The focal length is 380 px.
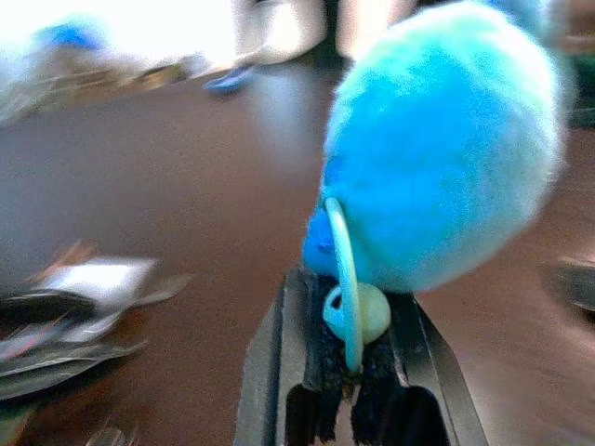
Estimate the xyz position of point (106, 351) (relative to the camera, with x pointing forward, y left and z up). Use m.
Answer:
(0.184, 0.095, -0.065)

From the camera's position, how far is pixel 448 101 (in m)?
0.069

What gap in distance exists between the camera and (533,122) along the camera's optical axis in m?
0.069

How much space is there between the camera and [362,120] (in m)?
0.076

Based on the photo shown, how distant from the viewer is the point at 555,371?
0.166 m

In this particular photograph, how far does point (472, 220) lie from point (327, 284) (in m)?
0.032

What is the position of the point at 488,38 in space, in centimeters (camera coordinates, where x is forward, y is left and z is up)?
(7.0, -3.6, 3.4)

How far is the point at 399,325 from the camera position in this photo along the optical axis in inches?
2.93

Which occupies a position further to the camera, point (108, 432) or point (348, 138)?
point (108, 432)

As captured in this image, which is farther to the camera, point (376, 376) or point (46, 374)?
point (46, 374)

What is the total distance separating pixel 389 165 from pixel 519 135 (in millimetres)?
24

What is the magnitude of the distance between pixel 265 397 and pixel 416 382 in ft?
0.087

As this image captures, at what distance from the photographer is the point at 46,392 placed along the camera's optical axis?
6.40 inches

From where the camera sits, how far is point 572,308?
0.191 meters

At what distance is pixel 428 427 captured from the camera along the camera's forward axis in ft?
0.212

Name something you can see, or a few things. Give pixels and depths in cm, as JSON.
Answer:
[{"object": "pompom", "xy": [446, 148], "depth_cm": 7.0}]

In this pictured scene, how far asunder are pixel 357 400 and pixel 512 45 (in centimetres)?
7.4
